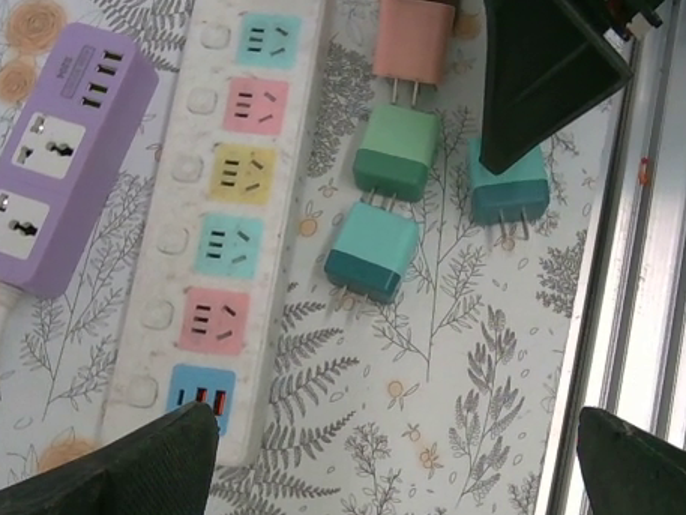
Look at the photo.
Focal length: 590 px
### Suppose the photo is turned upside down. Does the white power strip seen at (237, 207) end up nearer the top than the pink plug seen at (418, 44)?
1) no
2) yes
2

### After swapping the green plug seen at (395, 149) with the purple socket block seen at (42, 185), is the purple socket block seen at (42, 185) on the right or left side of the green plug seen at (395, 149), as seen by the camera?
1) right
2) left
1

### Which way does the white power strip seen at (237, 207) travel if it's shoved inward, toward the photo's middle, left or right?
1) left
2) right
2

### In photo terms, if a rope tied to the white power strip seen at (237, 207) is pulled rightwards, does the white power strip seen at (237, 207) move toward the centre or away from the centre?
1) away from the centre
2) toward the centre
2

### After a quarter turn clockwise of the image, which of the pink plug seen at (418, 44) or the green plug seen at (395, 149) lies closer to the left edge?
1) the pink plug
2) the green plug
2

